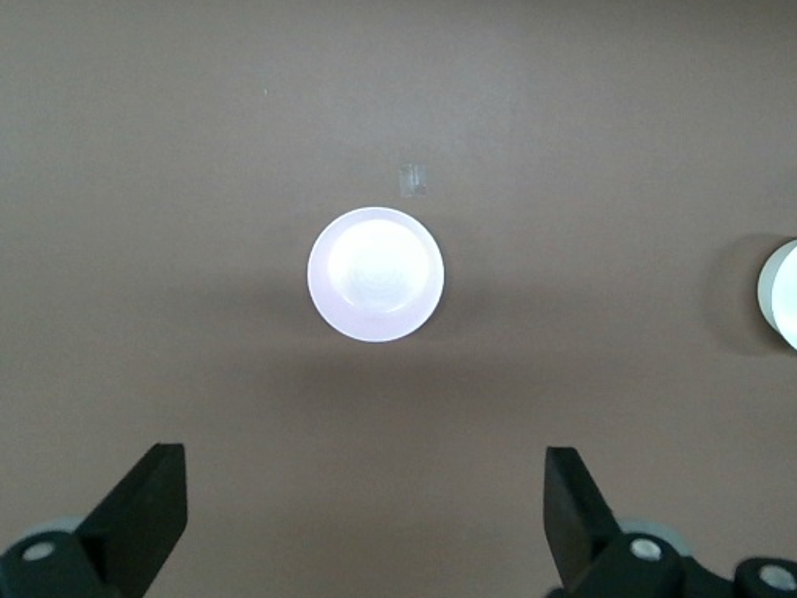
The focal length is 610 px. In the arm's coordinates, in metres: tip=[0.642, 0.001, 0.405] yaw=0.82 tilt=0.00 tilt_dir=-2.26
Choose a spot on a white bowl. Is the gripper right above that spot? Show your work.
White bowl: at (375, 264)
Where the gripper would land: (398, 255)
Error right in the image ≈ -0.022 m
Error up in the image ≈ -0.008 m
Image right, in the arm's axes = (cos(yaw), sin(yaw)) = (cos(0.82), sin(0.82)) = (0.682, 0.731)
Image up, in the arm's axes = (-sin(yaw), cos(yaw)) = (-0.731, 0.682)
Move = error right × image right + error up × image up = -0.022 × (0.682, 0.731) + (-0.008) × (-0.731, 0.682) = (-0.009, -0.022) m
Goal = tip + move = (0.642, 0.001) + (-0.009, -0.022) = (0.633, -0.021) m
Distance to move = √((-0.009)² + (-0.022)²) = 0.024 m
Lined up (within 0.02 m)? 0.024 ≥ 0.02, so no
